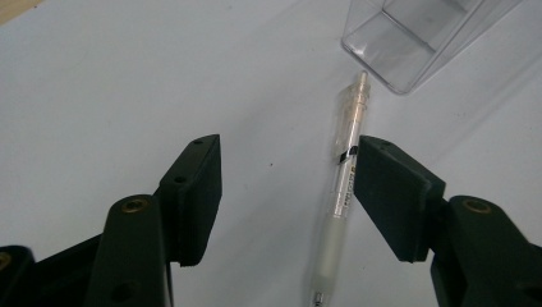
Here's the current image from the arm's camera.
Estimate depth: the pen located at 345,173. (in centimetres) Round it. I'd say 17 centimeters.
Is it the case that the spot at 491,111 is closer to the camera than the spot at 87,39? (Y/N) Y
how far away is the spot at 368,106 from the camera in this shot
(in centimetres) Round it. It's about 18 centimeters away.
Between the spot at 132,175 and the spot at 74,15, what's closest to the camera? That's the spot at 132,175.
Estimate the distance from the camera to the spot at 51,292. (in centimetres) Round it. I'd say 6 centimeters.
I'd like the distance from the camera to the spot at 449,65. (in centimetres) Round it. It's about 18 centimeters away.
